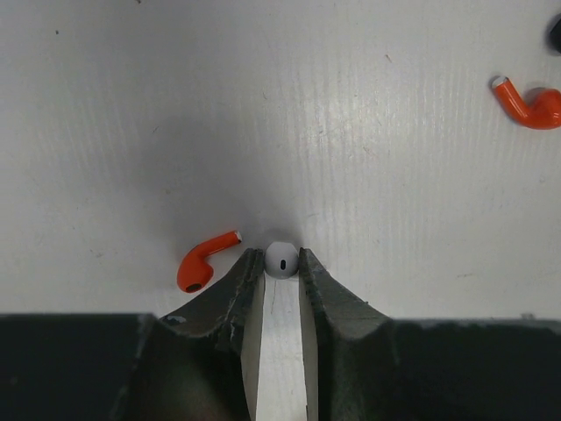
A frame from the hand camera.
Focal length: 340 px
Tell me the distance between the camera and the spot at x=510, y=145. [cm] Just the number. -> 14.7
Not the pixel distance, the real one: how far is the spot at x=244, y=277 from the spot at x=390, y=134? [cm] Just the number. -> 8.4
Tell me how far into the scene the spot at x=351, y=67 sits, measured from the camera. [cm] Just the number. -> 13.0
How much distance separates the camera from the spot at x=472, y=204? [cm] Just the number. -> 15.5
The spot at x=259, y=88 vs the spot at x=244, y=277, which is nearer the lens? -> spot at x=244, y=277
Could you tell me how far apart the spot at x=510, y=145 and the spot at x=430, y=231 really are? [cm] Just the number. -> 5.0
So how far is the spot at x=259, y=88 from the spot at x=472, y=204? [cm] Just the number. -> 10.8
